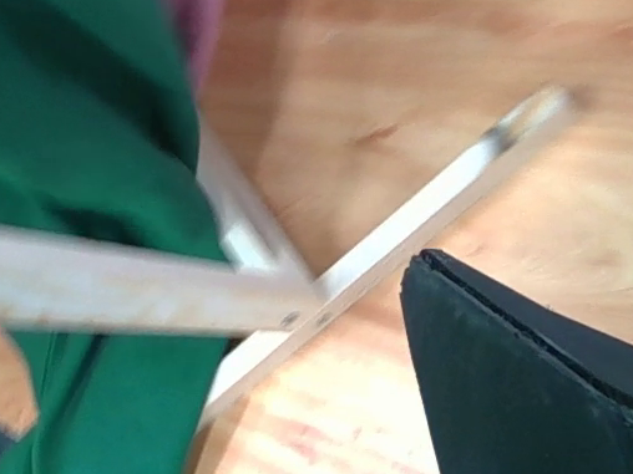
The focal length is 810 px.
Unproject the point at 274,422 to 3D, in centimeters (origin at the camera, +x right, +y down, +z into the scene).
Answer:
(-2.1, 8.5, 38.1)

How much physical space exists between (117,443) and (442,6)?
10.19 inches

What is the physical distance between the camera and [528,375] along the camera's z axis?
0.102m

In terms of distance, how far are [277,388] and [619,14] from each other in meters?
0.217

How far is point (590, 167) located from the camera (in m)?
0.338

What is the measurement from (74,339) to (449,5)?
242 millimetres

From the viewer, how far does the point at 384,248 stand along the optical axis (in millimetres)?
342

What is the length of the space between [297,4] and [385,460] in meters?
0.223

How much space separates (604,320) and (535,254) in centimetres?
3.5

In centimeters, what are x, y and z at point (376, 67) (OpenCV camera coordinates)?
(2.7, -8.0, 38.5)

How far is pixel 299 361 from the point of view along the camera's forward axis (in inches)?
14.96

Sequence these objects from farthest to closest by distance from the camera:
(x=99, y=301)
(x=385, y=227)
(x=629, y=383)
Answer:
1. (x=385, y=227)
2. (x=99, y=301)
3. (x=629, y=383)

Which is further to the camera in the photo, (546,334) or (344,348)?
(344,348)

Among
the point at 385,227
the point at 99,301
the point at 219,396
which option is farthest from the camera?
the point at 219,396

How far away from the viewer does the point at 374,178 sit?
0.377m

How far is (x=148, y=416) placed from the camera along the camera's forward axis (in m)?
0.387

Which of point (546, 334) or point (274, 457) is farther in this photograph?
point (274, 457)

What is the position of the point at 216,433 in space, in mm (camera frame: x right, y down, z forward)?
(-50, 95, 394)

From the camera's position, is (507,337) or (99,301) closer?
(507,337)

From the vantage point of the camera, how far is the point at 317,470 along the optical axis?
0.369m

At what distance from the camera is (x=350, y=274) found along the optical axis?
0.347m

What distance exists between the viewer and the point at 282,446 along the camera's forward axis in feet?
1.240

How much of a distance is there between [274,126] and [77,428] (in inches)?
7.23
